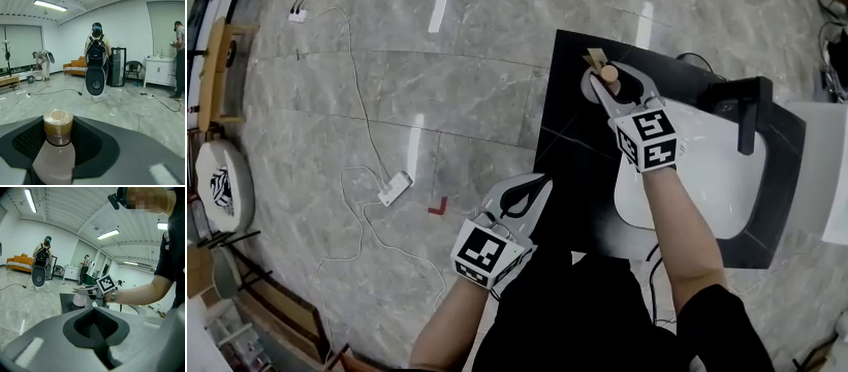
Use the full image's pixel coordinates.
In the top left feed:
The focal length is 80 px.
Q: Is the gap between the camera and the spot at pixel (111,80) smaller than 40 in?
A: No
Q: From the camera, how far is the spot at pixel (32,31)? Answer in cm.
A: Somewhere near 238.3 cm.
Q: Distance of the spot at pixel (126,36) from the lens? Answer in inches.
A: The depth is 96.5 in.
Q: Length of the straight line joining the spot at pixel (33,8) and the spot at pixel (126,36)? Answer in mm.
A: Best guess: 3426 mm.
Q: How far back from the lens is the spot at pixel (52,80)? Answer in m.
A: It's about 2.816 m away.
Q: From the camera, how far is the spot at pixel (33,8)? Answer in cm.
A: Approximately 151.5 cm.
